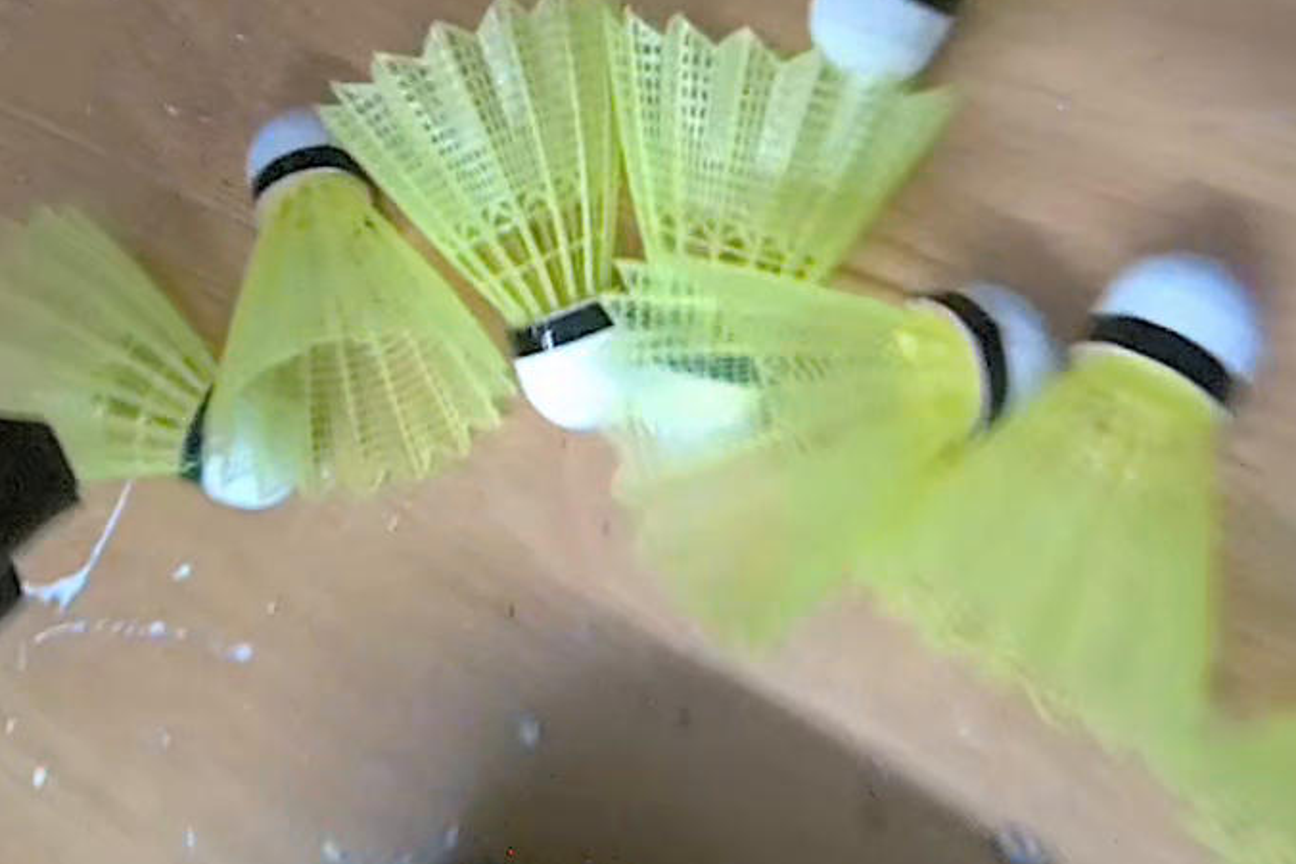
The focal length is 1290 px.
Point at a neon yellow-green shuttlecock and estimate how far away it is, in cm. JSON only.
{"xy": [363, 382], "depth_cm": 27.7}
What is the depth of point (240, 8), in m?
0.318
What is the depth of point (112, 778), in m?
0.322
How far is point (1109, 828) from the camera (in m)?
0.236
